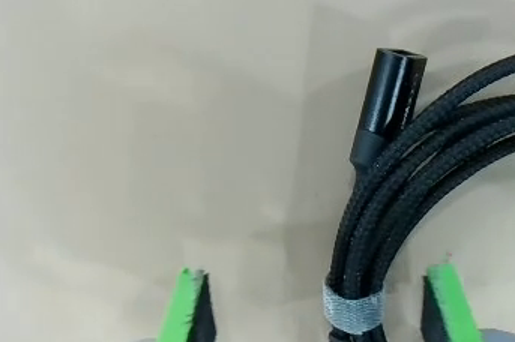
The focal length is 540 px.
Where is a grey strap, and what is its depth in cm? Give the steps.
Position in the image: (355, 309)
Edge pixels: (324, 309), (383, 314)
Size in the image = √((383 − 324)² + (314 − 309)²) = 59 px
Real size ≈ 1.6 cm
Distance = focal length × real size ÷ size in the image = 540 × 1.6 ÷ 59 = 14.6 cm
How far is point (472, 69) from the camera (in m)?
0.15
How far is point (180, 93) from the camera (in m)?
0.15
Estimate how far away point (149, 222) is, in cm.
15.9
